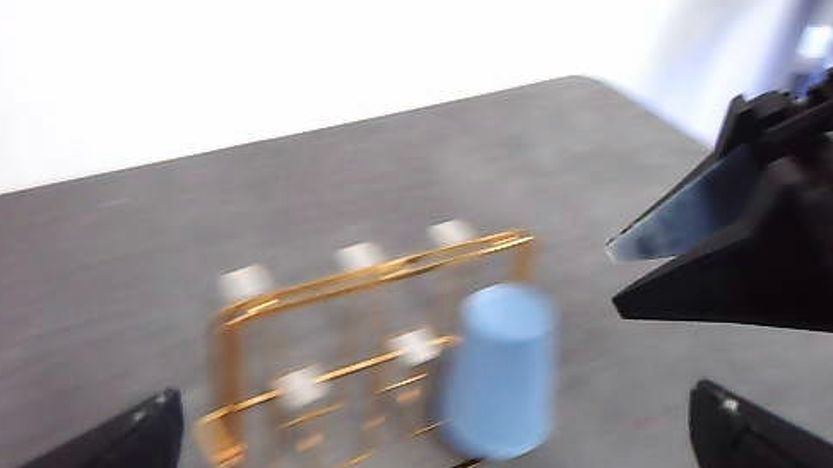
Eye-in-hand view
Is the blue cup seen at [500, 380] less than 23 cm away from the gripper tips or not? Reply YES or NO. NO.
